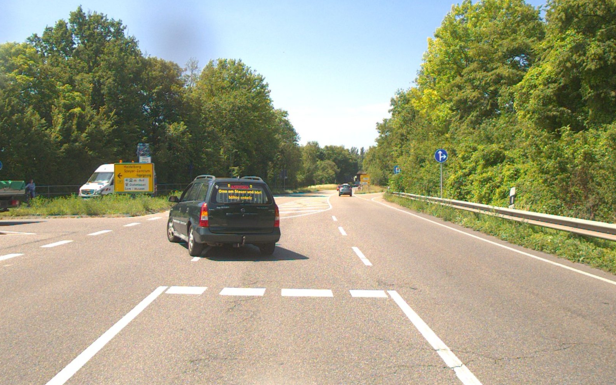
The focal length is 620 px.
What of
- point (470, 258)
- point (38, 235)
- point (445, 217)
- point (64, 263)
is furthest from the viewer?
point (445, 217)

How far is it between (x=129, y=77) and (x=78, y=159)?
1072 centimetres

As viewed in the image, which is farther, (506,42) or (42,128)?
(42,128)

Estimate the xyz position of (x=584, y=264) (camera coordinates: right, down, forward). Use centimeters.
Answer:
(502, 124, 1152)

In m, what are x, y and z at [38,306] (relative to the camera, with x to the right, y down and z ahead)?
(-3.10, 1.25, 7.14)

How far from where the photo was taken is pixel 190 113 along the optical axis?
6409cm

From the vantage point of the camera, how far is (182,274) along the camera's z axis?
9.65m

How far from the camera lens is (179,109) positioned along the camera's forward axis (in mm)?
61654

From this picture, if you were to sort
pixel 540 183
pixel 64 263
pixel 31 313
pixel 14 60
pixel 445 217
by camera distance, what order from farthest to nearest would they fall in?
1. pixel 14 60
2. pixel 445 217
3. pixel 540 183
4. pixel 64 263
5. pixel 31 313

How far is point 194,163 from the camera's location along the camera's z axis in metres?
64.1

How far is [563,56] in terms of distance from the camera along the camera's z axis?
67.3 feet

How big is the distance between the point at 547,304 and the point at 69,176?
4268 cm

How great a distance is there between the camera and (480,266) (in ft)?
36.4

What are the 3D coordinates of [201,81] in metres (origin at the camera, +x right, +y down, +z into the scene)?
(-12.94, -12.83, 75.23)

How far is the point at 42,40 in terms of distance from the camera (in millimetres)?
50500

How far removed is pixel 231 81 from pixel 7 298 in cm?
6907

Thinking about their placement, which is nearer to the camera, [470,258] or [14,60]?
[470,258]

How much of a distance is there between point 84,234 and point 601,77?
16452mm

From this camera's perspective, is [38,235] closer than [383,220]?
Yes

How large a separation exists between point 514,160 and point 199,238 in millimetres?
20041

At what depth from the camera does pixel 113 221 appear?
69.7ft

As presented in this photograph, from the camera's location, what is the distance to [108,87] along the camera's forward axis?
49605mm

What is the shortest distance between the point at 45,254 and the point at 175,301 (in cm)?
555
